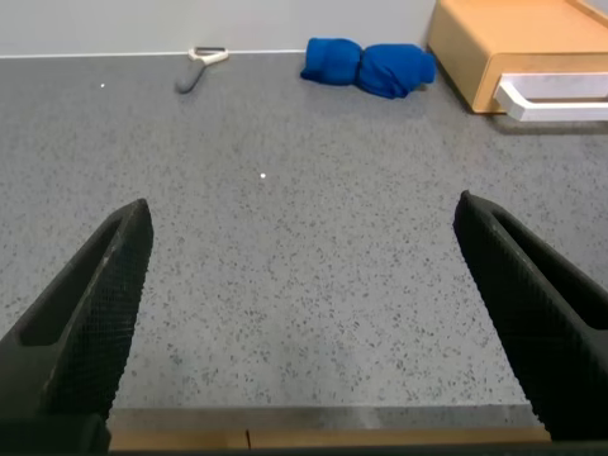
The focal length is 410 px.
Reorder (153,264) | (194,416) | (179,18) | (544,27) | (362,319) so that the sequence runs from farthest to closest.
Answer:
(179,18) → (544,27) → (153,264) → (362,319) → (194,416)

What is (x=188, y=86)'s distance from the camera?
0.548 metres

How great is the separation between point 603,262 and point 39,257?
478mm

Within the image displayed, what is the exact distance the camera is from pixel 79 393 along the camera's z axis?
0.233 ft

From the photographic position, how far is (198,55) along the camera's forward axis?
0.617 metres

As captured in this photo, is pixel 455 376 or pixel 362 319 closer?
pixel 455 376

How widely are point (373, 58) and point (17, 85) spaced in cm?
50.4

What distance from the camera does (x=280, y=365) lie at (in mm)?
279

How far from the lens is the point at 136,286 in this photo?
0.103 metres

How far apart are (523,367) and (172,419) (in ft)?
0.757

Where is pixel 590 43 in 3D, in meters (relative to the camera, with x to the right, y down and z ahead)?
(0.340, -0.219, 0.510)

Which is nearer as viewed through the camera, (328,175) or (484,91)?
(328,175)

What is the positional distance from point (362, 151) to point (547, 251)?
378 millimetres

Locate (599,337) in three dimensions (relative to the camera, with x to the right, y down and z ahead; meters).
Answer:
(0.052, 0.019, 0.076)

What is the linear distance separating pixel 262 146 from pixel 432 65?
0.257 metres

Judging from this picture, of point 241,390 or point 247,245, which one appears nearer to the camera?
point 241,390

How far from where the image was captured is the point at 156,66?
605mm

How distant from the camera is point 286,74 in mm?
596

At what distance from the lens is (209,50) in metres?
0.632

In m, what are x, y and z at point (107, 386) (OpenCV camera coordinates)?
(-0.042, 0.034, 0.083)

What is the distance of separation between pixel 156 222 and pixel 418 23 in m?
0.518

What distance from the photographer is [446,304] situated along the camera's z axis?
322mm

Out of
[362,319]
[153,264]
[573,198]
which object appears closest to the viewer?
[362,319]
